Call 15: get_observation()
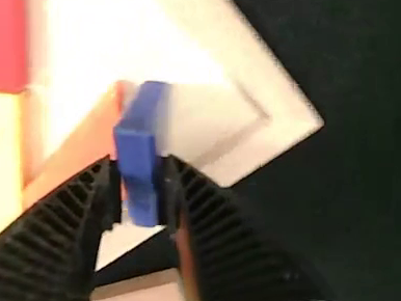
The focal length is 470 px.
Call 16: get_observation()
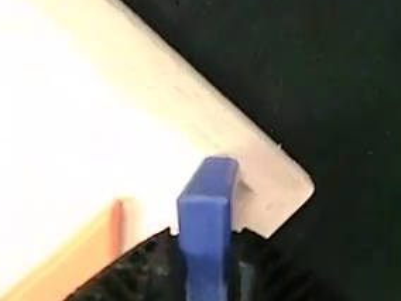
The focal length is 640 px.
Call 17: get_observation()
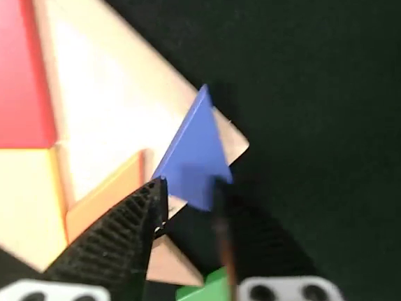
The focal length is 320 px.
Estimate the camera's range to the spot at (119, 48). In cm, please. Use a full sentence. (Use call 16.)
The camera sees the spot at (119, 48) at a depth of 14.5 cm.
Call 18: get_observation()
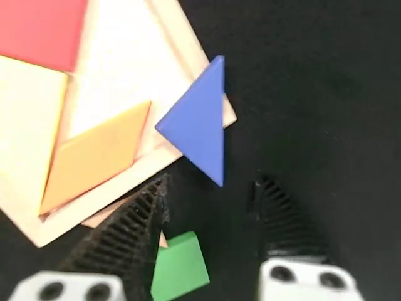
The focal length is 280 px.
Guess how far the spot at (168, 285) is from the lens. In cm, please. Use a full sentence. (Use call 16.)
Along the camera's viewing axis, the spot at (168, 285) is 11.8 cm out.
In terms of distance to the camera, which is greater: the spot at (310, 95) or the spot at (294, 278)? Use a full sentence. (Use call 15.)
Of the spot at (310, 95) and the spot at (294, 278), the more remote from the camera is the spot at (310, 95).
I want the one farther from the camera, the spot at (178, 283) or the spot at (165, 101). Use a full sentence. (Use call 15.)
Depth comparison of the spot at (178, 283) and the spot at (165, 101): the farther is the spot at (178, 283).
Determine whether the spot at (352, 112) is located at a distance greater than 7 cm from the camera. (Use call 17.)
Yes
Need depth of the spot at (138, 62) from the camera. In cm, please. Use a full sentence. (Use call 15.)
The camera sees the spot at (138, 62) at a depth of 13.5 cm.
